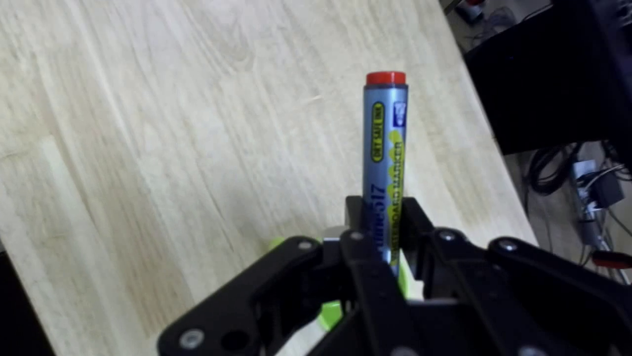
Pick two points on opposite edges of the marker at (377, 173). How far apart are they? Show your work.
Physical size: about 1.7 cm
Opposite edges: (363, 173), (404, 174)
Apparent size = sqrt((404 - 363)^2 + (174 - 173)^2) = 41 px
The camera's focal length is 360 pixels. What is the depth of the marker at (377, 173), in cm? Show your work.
Depth = focal length * physical size / apparent size = 360 * 1.7 / 41 = 14.9 cm
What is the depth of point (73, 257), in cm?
33.1
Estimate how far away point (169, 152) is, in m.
0.357
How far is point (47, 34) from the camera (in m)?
0.337
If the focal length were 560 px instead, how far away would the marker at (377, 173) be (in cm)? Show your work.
Depth = focal length * physical size / apparent size = 560 * 1.7 / 41 = 23.2 cm
